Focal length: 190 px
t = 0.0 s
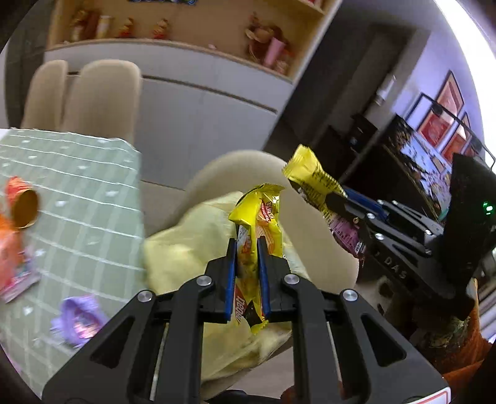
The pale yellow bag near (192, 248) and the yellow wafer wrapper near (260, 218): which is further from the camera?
pale yellow bag
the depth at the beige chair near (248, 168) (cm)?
34
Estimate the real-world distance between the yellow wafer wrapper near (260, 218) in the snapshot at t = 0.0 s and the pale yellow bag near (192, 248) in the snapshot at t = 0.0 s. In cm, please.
11
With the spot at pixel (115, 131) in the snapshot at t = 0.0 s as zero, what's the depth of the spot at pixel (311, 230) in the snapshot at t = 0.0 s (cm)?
-32
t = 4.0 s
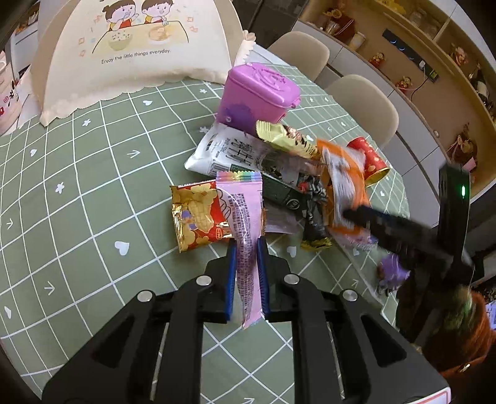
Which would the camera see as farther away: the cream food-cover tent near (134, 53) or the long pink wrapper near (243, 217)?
cream food-cover tent
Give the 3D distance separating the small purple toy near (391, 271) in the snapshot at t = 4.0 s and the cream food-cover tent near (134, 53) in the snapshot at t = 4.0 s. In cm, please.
52
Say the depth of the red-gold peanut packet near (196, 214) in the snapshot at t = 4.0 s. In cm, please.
17
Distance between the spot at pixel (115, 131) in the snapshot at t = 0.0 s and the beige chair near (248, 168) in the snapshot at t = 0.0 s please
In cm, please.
65
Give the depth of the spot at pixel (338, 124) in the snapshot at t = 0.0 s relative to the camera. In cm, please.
236
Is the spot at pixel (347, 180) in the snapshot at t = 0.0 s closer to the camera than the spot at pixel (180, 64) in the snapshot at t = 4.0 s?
no
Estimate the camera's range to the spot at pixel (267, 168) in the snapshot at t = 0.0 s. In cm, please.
34
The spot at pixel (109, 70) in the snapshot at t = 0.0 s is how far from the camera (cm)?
49
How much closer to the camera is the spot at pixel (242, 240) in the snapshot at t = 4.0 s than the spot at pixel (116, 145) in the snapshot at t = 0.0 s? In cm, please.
24
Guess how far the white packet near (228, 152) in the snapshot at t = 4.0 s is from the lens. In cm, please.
20
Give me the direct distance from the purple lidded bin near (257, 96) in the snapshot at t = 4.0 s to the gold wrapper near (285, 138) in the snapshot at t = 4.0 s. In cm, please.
5
